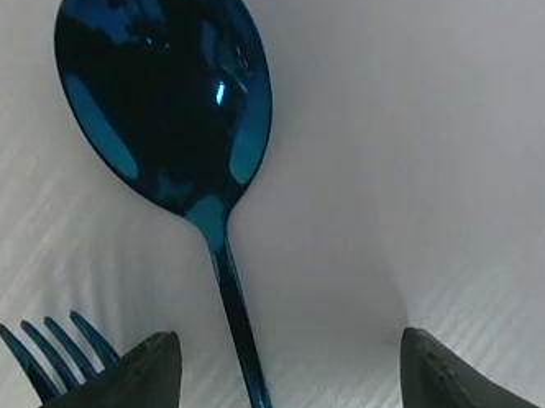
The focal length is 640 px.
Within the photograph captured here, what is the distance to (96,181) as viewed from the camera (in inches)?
5.67

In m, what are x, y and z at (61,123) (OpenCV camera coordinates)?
(-0.046, -0.017, 0.142)

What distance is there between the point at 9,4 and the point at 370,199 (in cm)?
8.7

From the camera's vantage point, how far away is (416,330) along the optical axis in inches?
5.82

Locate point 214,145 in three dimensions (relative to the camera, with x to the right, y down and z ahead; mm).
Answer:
(-12, -12, 132)

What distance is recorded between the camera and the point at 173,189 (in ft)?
0.442

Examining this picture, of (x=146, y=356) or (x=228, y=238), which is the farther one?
(x=228, y=238)

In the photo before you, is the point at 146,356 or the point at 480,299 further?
the point at 480,299

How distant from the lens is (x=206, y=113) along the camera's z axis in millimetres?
130

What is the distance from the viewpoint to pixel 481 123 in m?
0.143

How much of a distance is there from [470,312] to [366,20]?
71 millimetres

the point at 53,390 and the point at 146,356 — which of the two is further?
the point at 53,390

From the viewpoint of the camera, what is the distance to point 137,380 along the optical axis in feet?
0.359

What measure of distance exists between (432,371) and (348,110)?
60mm

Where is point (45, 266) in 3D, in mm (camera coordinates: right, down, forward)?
(-52, 14, 147)

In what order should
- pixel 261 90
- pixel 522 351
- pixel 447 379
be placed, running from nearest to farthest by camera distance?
1. pixel 447 379
2. pixel 261 90
3. pixel 522 351

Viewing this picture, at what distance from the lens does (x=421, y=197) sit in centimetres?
14.6

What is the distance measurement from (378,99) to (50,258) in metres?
0.082

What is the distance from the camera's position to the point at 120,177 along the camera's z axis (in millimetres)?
133

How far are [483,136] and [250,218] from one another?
5.5 centimetres

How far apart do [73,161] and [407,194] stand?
2.95 inches

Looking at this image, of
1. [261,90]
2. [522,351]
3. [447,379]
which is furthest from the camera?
[522,351]

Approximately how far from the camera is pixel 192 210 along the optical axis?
0.137 m
